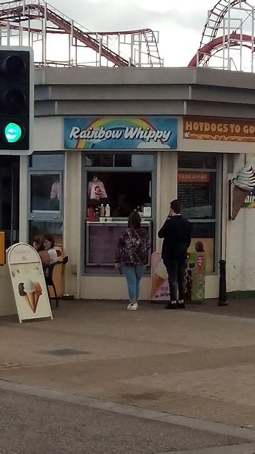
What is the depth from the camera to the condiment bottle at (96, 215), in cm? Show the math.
Edges: (96, 208), (96, 221)
True size across the view ~ 26.7 cm
Size in pixels = 221 - 208 = 13 px
Focal length ~ 870 px
Depth = focal length * true size / size in pixels = 870 * 26.7 / 13 = 1786.8 cm
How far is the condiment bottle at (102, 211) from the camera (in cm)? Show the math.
Edges: (102, 203), (102, 217)
True size across the view ~ 26.9 cm
Size in pixels = 217 - 203 = 14 px
Depth = focal length * true size / size in pixels = 870 * 26.9 / 14 = 1671.6 cm
